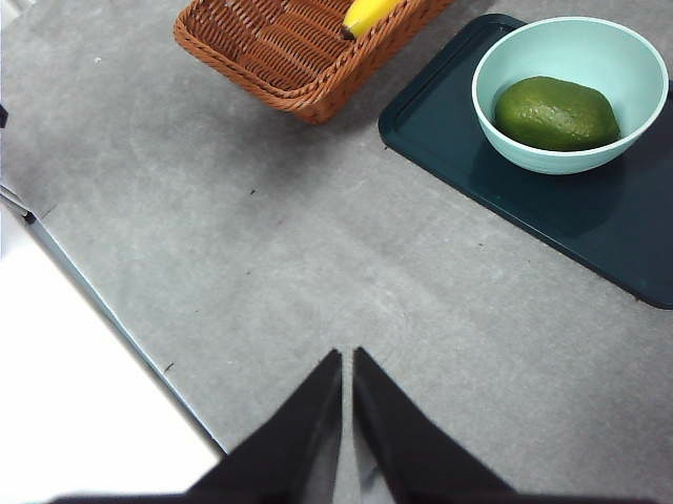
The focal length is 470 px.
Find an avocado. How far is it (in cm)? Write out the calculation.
Position in the image: (556, 114)
Endpoints: (496, 102), (618, 129)
Apparent size = √((618 − 496)² + (129 − 102)²) = 125 px
Actual size ≈ 8.1 cm
Depth = focal length × actual size / apparent size = 470 × 8.1 / 125 = 30.5 cm
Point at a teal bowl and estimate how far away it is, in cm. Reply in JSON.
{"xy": [620, 63], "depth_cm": 32.9}
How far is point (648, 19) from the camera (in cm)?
39.6
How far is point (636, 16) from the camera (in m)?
0.399
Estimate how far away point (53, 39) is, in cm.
60.0
